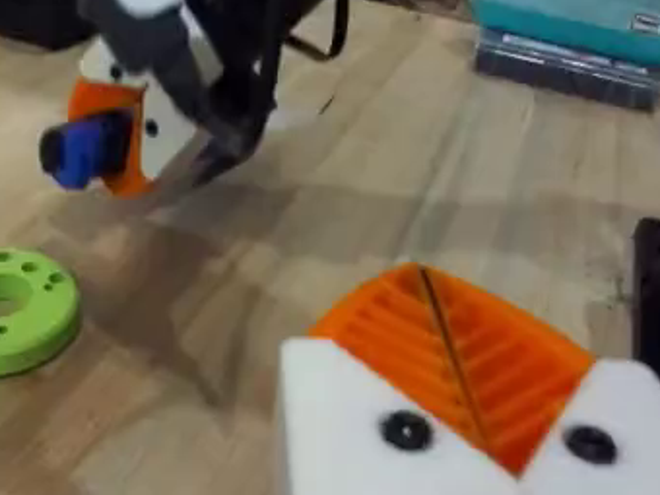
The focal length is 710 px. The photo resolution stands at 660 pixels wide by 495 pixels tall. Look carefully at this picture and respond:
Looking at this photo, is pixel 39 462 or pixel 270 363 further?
pixel 270 363

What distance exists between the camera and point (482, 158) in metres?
0.639

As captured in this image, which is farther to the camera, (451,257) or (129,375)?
(451,257)

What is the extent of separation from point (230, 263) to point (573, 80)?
1.593 feet

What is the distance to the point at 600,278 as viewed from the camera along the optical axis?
517 mm

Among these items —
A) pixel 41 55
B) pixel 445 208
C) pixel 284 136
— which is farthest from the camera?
pixel 41 55

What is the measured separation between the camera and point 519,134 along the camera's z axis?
27.03 inches

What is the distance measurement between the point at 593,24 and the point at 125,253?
0.579 meters

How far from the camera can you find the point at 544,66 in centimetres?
77.9

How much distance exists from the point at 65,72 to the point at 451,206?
379 millimetres

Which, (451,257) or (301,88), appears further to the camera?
(301,88)

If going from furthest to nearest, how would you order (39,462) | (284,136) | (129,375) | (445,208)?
(284,136) > (445,208) > (129,375) > (39,462)

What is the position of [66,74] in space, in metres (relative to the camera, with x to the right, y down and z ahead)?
(-0.248, -0.163, 0.647)

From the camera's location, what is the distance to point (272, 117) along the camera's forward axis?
0.641m

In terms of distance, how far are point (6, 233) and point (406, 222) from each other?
0.928 ft

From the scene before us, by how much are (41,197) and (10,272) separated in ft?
0.369

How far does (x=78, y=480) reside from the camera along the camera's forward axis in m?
0.312

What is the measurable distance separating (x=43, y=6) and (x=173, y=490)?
523mm

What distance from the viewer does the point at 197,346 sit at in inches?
15.48

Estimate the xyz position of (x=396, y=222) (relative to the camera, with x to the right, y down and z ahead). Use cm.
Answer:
(4.8, -1.9, 53.2)

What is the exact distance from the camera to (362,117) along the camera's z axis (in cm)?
66.8

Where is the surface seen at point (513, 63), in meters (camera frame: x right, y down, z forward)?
(0.193, -0.196, 0.786)

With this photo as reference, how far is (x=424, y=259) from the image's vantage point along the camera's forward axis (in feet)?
1.643
